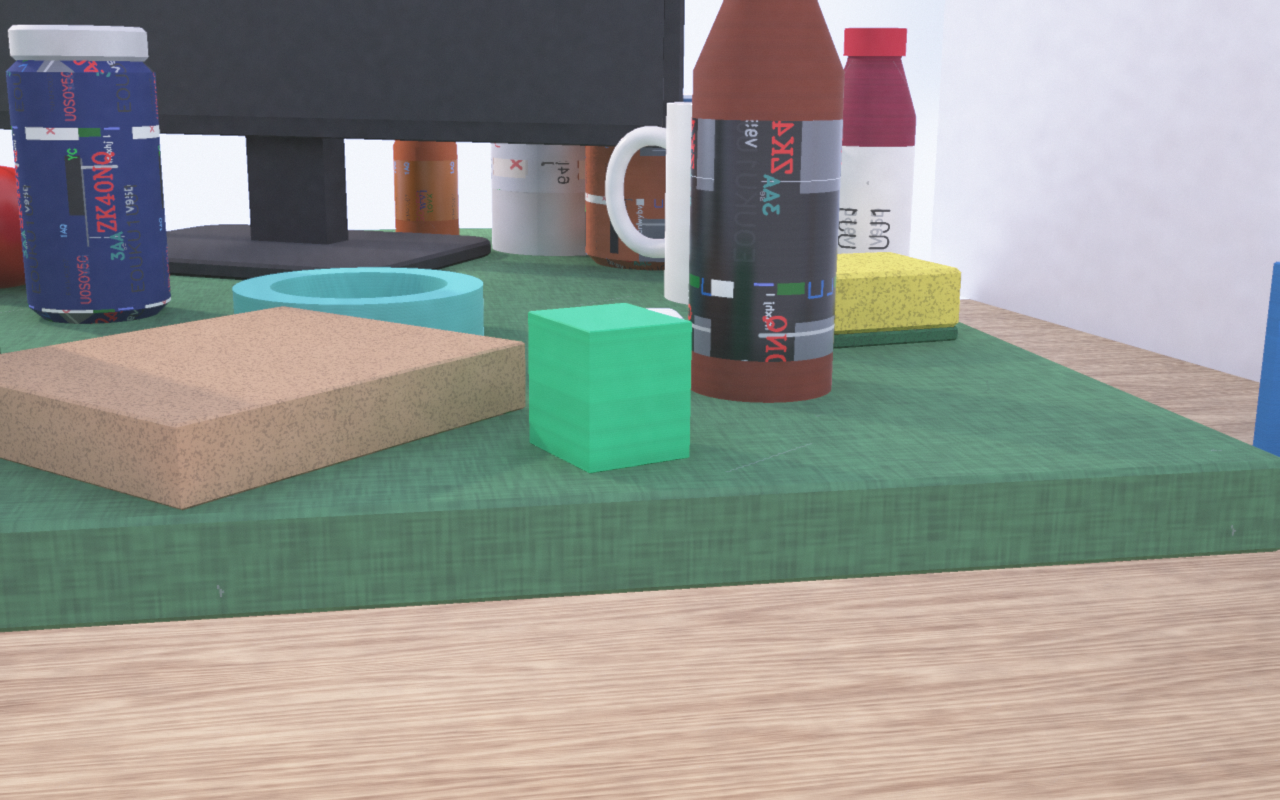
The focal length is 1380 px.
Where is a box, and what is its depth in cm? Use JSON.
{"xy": [245, 399], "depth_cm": 39.2}
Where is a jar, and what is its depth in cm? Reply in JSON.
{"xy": [88, 173], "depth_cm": 61.7}
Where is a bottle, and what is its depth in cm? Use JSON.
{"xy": [426, 187], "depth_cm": 93.5}
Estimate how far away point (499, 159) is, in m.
0.89
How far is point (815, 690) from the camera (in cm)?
204.9
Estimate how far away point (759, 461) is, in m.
0.42
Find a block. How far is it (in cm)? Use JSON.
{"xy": [609, 385], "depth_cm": 40.4}
